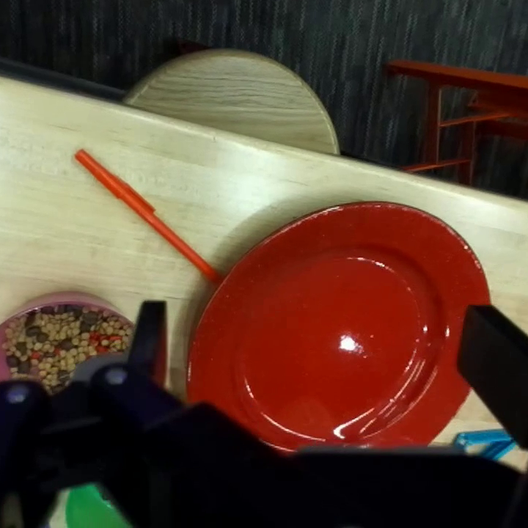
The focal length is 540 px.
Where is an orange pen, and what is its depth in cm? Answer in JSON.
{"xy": [119, 189], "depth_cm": 35.6}
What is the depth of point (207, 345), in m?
0.40
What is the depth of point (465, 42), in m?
1.39
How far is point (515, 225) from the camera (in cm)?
44.7
